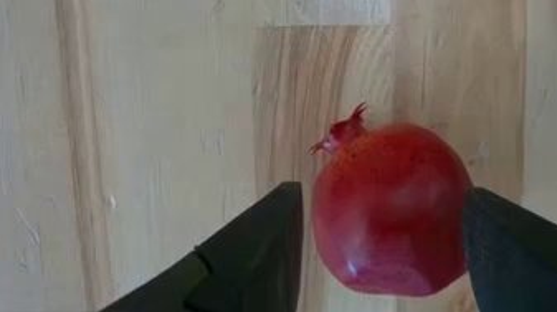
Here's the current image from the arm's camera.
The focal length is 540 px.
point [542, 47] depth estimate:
15.8 centimetres.
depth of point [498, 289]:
8.6 centimetres.
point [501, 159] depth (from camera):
16.6 centimetres.
